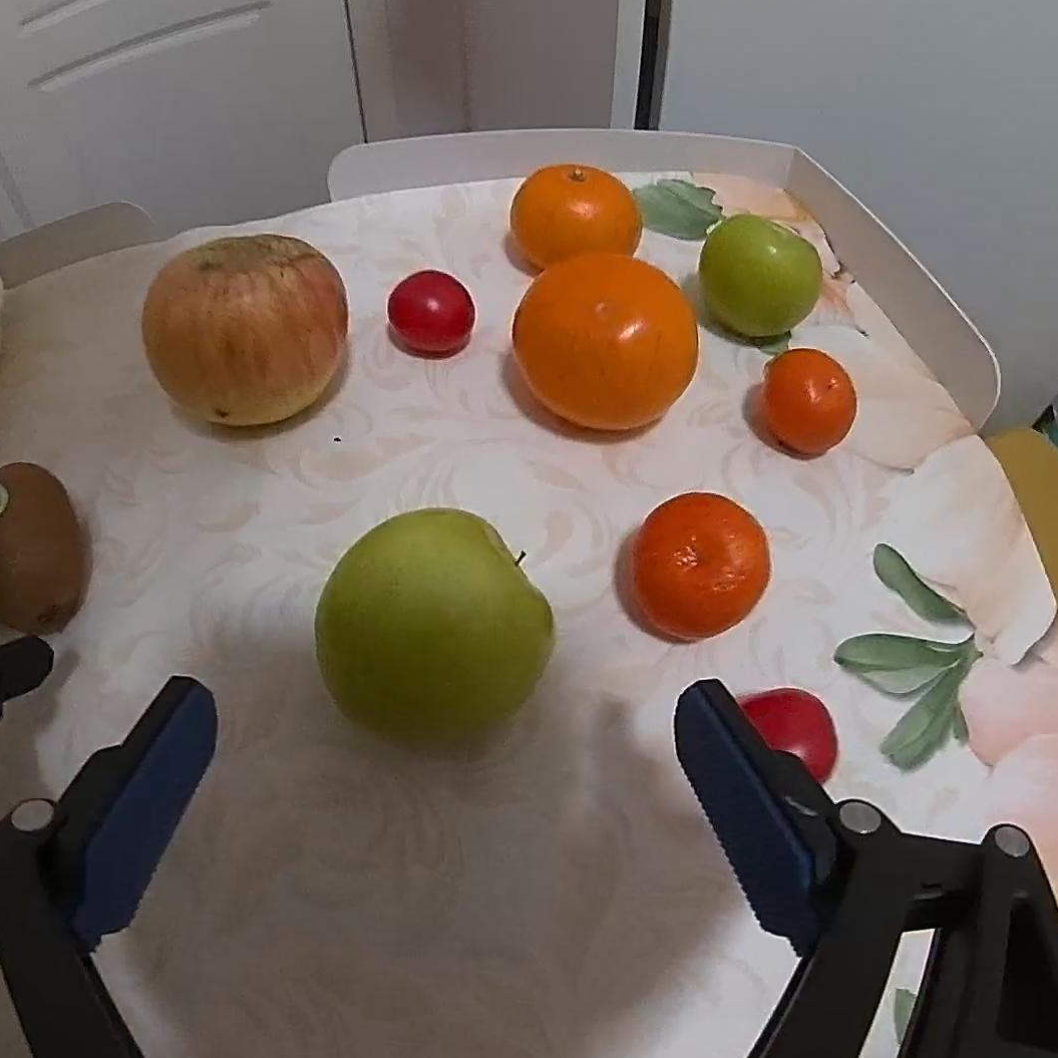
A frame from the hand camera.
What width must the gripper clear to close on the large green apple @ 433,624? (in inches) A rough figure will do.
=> 2 in
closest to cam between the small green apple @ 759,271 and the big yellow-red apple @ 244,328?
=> The big yellow-red apple
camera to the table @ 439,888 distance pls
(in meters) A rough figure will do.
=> 0.13 m
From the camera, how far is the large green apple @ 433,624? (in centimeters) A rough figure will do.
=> 12 cm
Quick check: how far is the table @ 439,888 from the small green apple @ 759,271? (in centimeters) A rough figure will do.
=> 23 cm
